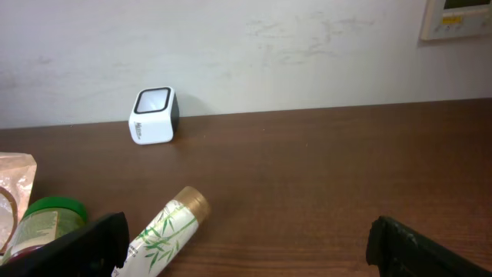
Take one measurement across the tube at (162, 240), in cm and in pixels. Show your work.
Actual size ≈ 4.4 cm
Opposite edges: (147, 226), (176, 253)
Size in the image = sqrt((176 - 147)^2 + (253 - 226)^2) = 40 px
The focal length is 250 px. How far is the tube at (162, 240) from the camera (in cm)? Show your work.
Distance from the camera = focal length * actual size / size in the image = 250 * 4.4 / 40 = 27.5 cm
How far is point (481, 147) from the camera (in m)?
0.41
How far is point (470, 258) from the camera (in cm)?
25.2
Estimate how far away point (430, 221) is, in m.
0.29
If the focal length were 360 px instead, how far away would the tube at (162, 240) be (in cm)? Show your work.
Distance from the camera = focal length * actual size / size in the image = 360 * 4.4 / 40 = 39.6 cm
